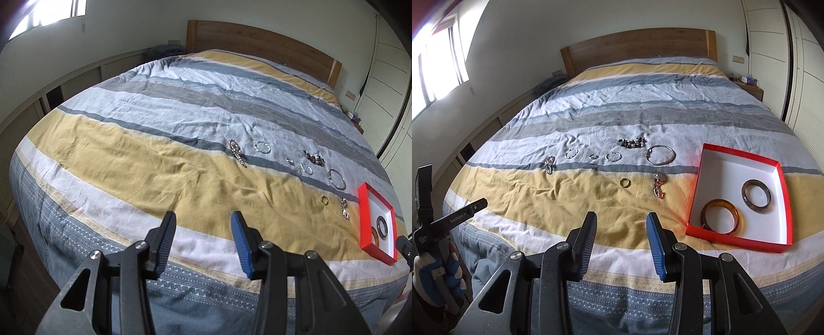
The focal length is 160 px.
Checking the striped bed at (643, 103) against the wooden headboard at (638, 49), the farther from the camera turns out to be the wooden headboard.
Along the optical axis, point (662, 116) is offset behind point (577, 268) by 446 mm.
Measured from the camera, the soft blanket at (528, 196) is 343 mm away.
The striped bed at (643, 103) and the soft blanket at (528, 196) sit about 568 mm from each other.
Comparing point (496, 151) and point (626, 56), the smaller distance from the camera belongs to point (496, 151).
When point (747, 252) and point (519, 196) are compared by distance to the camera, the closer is point (747, 252).
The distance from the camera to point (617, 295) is 177 mm.
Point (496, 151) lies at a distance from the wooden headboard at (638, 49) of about 1705 mm.
